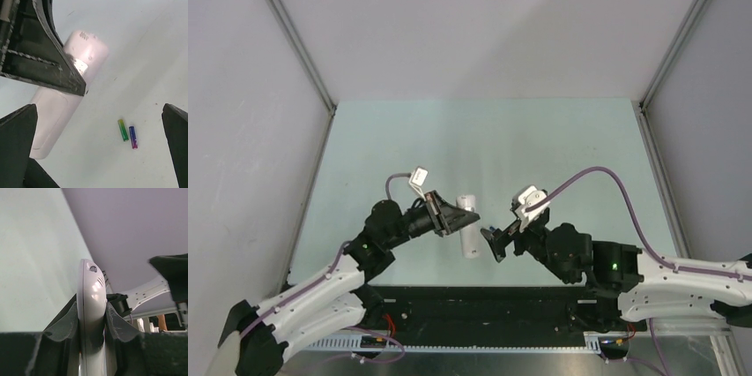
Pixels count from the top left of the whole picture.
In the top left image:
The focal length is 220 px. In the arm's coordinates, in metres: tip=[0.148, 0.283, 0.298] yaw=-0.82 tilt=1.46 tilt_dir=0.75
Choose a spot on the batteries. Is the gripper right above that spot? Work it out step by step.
Batteries: at (133, 137)
Going straight down, the gripper lands at: (106, 180)
Offset right in the image ≈ 0.053 m
Offset up in the image ≈ 0.076 m
Image right, in the arm's axes = (cos(yaw), sin(yaw)) = (cos(-0.82), sin(-0.82)) = (0.682, -0.731)
Image up, in the arm's axes = (-sin(yaw), cos(yaw)) = (0.731, 0.682)
Move = offset right × image right + offset up × image up = 0.053 × (0.682, -0.731) + 0.076 × (0.731, 0.682) = (0.092, 0.013) m
Target = tip + move = (0.148, 0.283) + (0.092, 0.013) = (0.240, 0.296) m
Distance to move = √(0.092² + 0.013²) = 0.093 m
Lined up (within 0.02 m)? 0.093 ≥ 0.02, so no
